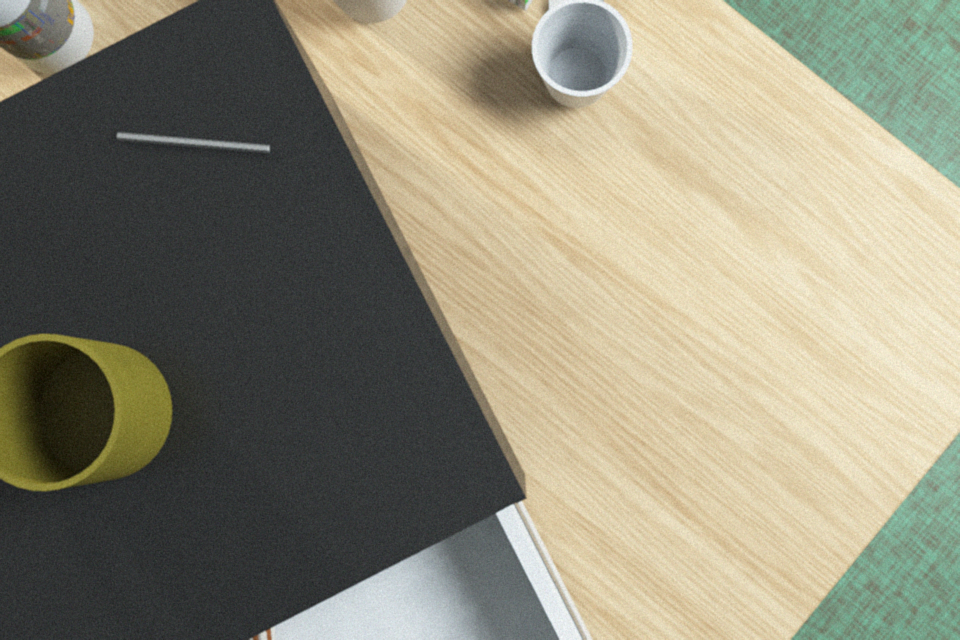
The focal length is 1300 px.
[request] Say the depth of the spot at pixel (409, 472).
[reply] The z-distance from the camera to the spot at pixel (409, 472) is 672 mm.
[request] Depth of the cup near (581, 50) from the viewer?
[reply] The scene depth at the cup near (581, 50) is 937 mm.
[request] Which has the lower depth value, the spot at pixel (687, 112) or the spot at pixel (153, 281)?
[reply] Of the spot at pixel (687, 112) and the spot at pixel (153, 281), the one in front from the camera's view is the spot at pixel (153, 281).
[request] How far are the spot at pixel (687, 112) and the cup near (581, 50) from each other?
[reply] The vector from the spot at pixel (687, 112) to the cup near (581, 50) has a length of 88 mm.
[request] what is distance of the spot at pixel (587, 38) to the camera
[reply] In camera coordinates, the spot at pixel (587, 38) has a depth of 920 mm.
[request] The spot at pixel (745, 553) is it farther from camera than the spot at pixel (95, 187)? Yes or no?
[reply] yes
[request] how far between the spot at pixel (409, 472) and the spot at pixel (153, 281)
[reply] Measured in 3D, the distance from the spot at pixel (409, 472) to the spot at pixel (153, 281) is 168 mm.
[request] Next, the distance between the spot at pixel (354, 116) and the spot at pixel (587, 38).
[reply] The distance from the spot at pixel (354, 116) to the spot at pixel (587, 38) is 176 mm.
